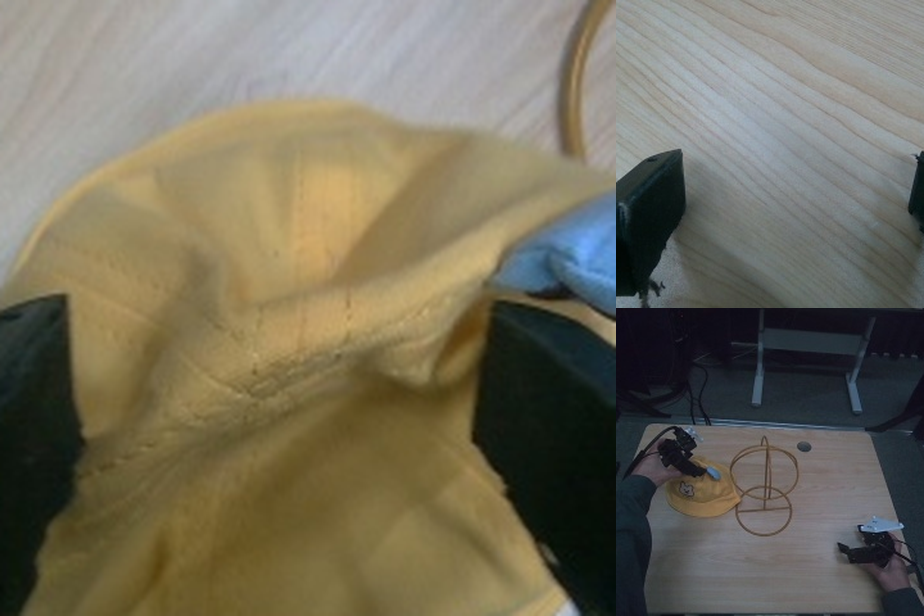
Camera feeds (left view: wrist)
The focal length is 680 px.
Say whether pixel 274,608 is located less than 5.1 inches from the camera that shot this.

yes

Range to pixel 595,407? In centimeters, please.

7.8 centimeters

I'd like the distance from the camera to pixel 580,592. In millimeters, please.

78 millimeters

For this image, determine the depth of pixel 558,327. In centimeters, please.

9.5 centimeters

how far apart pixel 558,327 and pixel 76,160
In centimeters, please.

18.4 centimeters

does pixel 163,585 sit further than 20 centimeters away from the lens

no

